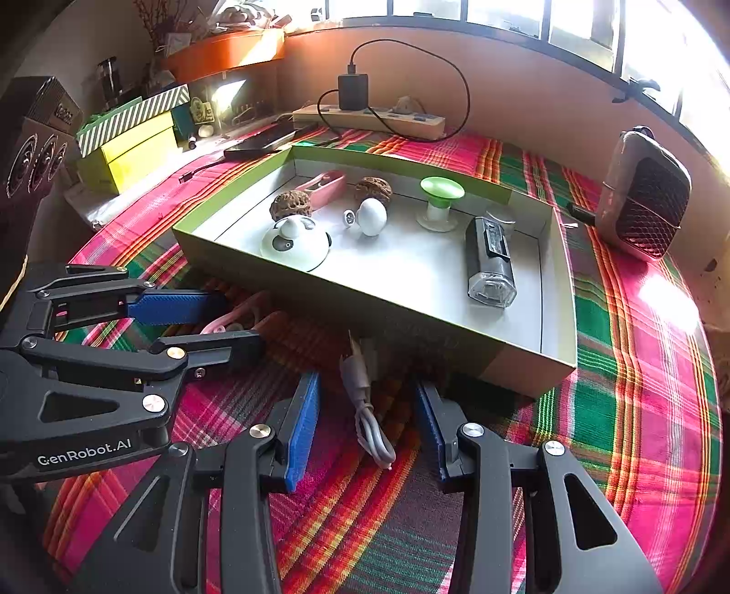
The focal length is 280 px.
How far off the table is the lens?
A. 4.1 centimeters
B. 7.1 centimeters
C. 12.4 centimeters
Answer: C.
